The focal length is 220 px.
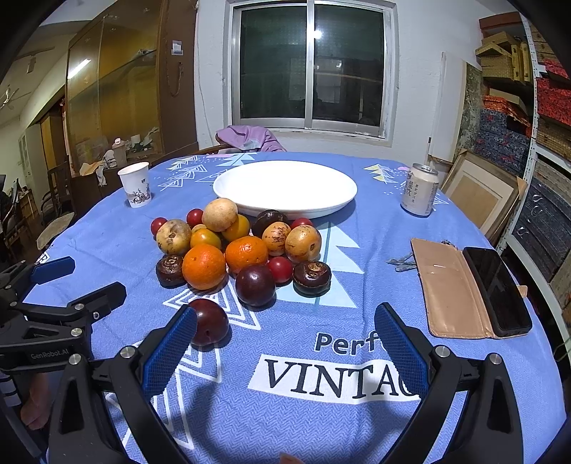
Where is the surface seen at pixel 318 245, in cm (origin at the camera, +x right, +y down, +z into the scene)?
(3.6, 0.2, 24.4)

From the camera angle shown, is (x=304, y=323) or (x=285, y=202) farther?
(x=285, y=202)

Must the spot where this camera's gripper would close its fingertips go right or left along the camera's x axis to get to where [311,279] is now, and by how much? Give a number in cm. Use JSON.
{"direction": "right", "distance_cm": 2.3}

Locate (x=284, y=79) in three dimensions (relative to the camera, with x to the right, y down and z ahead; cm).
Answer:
(-1.4, -115.6, 123.5)

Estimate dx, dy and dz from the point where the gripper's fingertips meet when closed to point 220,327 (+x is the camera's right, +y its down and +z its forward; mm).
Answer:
(-53, 29, 28)

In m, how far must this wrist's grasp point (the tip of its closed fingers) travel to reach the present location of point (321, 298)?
0.09

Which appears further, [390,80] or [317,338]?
[390,80]

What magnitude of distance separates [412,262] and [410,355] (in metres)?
0.22

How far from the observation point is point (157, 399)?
115 millimetres

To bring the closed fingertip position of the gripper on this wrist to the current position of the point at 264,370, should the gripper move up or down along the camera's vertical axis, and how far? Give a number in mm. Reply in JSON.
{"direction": "down", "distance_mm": 61}

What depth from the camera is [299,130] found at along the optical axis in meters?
1.37

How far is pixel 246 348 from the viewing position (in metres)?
0.17

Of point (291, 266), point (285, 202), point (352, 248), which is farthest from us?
point (285, 202)

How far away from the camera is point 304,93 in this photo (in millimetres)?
1271

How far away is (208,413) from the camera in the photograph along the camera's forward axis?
11.4 cm

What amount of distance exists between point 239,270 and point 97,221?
36.9cm

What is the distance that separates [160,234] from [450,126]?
1712mm

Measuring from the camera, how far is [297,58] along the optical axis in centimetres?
112.0

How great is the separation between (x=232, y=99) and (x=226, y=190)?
1.36 meters

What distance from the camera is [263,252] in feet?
0.74

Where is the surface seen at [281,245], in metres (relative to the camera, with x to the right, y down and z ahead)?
(-0.007, 0.002, 0.247)

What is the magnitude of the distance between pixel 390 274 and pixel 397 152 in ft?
4.60

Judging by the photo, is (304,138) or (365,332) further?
(304,138)

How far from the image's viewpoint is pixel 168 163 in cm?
64.6

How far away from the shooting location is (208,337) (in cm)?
15.3

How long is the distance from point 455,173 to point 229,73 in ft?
5.66

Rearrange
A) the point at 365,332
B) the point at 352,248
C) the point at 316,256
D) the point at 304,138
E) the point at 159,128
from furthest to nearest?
1. the point at 304,138
2. the point at 159,128
3. the point at 352,248
4. the point at 316,256
5. the point at 365,332
